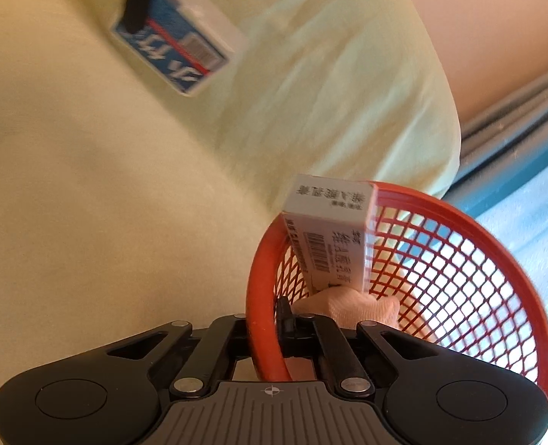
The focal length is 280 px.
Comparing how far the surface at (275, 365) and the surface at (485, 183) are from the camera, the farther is the surface at (485, 183).
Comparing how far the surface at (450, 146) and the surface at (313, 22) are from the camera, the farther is the surface at (450, 146).
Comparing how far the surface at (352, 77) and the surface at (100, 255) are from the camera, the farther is the surface at (352, 77).
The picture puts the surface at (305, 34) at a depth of 36.4 cm.
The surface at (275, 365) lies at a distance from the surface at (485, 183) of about 72.4 cm.
